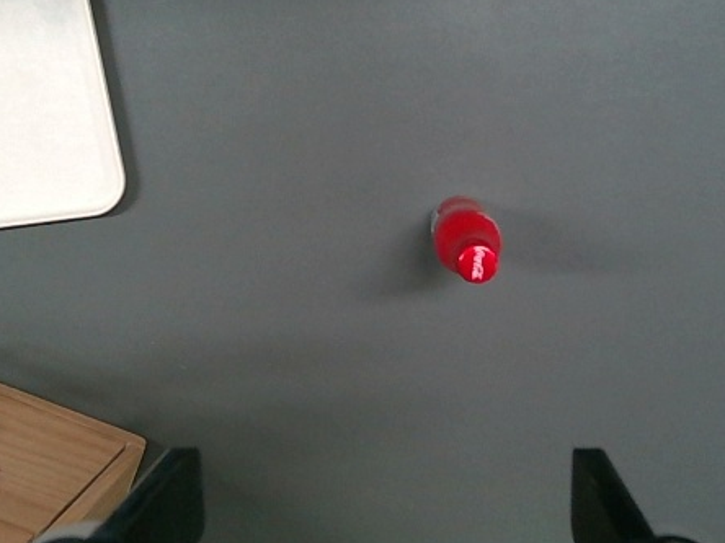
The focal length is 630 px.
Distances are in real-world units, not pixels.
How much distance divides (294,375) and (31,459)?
0.775 feet

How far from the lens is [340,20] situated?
564 millimetres

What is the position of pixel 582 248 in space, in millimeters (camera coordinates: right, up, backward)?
(214, 22, -597)

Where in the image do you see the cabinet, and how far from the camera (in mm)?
(38,459), 582 mm

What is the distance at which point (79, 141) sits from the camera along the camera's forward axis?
59.9cm

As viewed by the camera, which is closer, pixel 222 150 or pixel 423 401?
pixel 222 150

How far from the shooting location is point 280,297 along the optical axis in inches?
24.51

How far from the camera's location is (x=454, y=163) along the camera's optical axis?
0.586 meters

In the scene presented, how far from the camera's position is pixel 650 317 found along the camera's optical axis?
1.996 feet

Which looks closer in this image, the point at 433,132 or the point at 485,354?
the point at 433,132

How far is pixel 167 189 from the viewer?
1.986ft

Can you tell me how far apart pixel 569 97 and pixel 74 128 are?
45.9 centimetres

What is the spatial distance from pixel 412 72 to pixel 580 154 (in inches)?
6.94

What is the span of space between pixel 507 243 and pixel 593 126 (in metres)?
0.138

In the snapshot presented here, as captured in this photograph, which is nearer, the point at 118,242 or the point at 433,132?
the point at 433,132

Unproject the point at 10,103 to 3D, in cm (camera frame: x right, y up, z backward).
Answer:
(-32.0, 15.4, -59.5)

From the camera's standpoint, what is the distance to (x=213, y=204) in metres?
0.606

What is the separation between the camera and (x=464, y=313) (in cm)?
61.7
